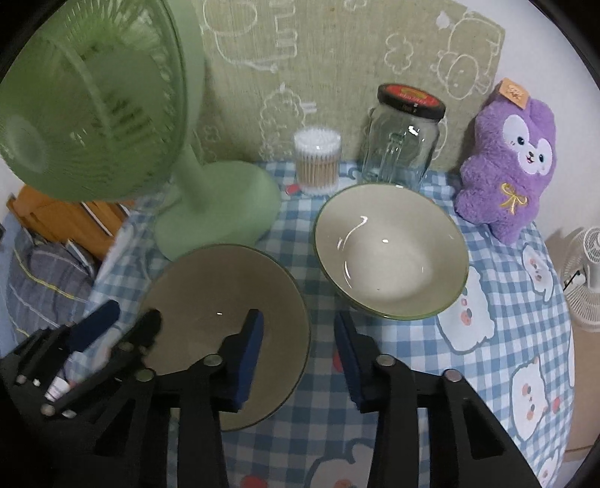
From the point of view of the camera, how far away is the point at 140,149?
0.309 ft

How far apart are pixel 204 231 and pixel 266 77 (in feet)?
0.667

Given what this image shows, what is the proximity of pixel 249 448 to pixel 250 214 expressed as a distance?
0.772 feet

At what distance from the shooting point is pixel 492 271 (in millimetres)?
210

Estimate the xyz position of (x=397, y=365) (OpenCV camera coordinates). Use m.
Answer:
(0.036, 0.039, 0.072)

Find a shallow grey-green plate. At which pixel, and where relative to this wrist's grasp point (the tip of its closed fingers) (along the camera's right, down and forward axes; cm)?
[209, 296], offset (-7.0, -0.6, 4.1)

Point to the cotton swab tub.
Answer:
(318, 159)

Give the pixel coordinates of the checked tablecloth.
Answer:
[499,360]

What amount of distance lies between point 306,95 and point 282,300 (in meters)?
0.249

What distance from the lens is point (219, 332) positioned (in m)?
0.171

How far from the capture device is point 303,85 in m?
0.226

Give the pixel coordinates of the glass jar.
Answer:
(403, 134)

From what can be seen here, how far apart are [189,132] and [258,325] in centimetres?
11.6

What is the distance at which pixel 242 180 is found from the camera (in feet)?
0.914

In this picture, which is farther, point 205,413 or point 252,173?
point 252,173

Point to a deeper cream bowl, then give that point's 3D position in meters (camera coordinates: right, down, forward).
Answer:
(390, 251), at (0.085, -0.006, 0.201)

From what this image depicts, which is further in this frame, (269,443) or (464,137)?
(464,137)

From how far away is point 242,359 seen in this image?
0.079 m

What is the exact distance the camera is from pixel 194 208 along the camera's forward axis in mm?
253

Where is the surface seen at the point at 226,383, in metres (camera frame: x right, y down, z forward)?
(-0.025, 0.043, 0.068)

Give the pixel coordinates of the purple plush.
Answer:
(510,165)

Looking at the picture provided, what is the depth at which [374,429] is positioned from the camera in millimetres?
145

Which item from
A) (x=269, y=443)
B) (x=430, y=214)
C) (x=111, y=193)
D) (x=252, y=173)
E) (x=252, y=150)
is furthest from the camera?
(x=252, y=150)
